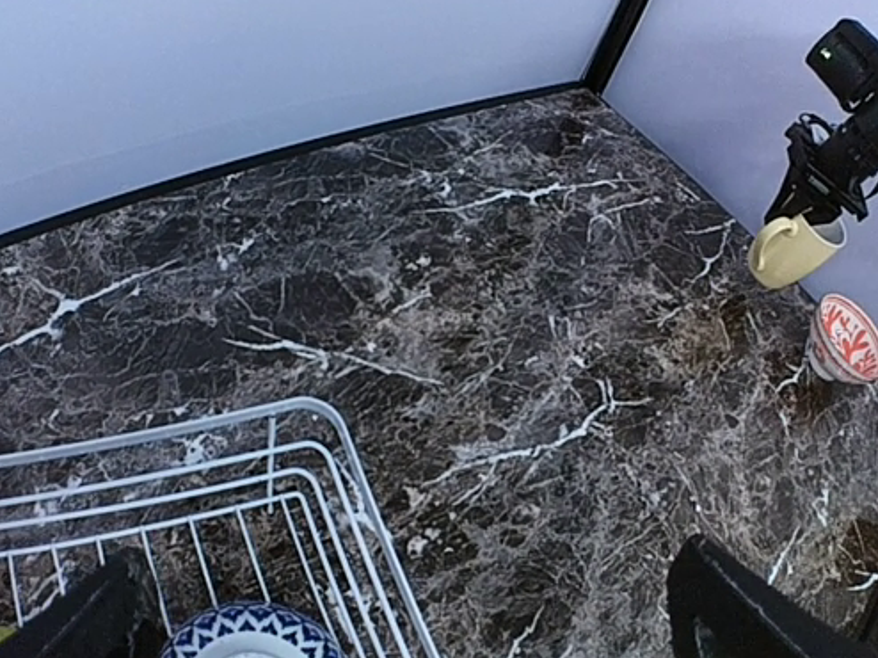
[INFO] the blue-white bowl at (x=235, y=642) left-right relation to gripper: left
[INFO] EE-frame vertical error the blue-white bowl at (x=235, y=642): 18.5 cm down
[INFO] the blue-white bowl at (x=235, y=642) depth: 25.2 cm
